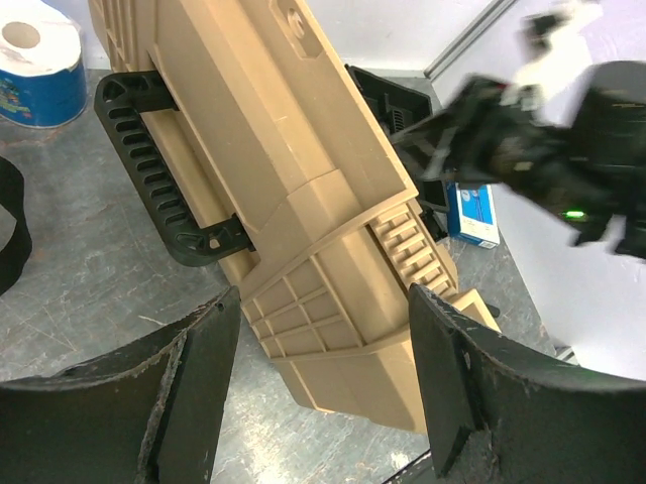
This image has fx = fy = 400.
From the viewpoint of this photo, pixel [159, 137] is 0.29 metres away.
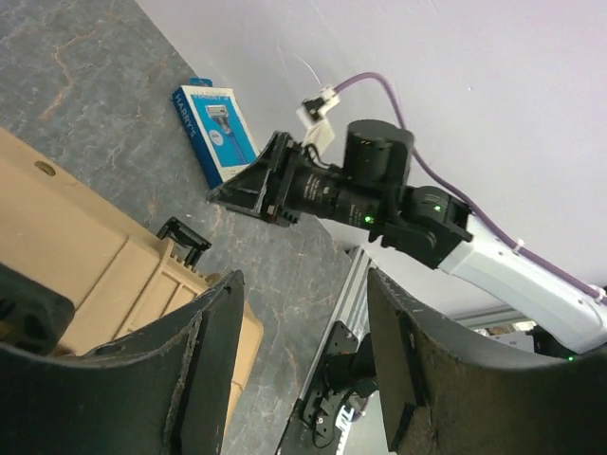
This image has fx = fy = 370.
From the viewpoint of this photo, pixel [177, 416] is 0.07 metres away.
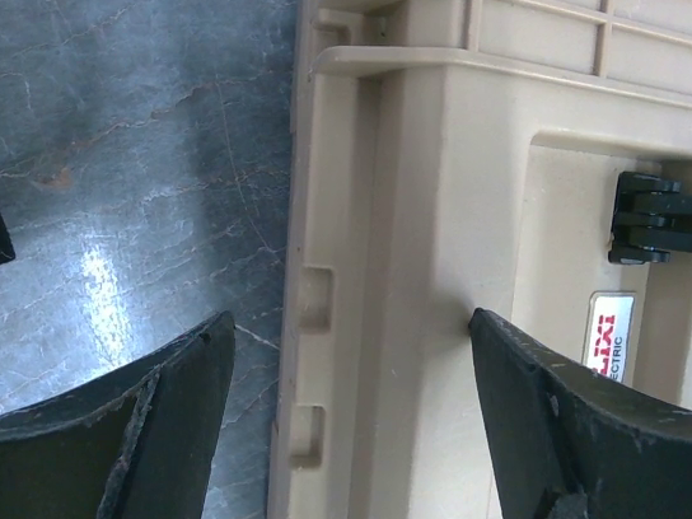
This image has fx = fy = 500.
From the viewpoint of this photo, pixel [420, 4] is 0.14 metres away.
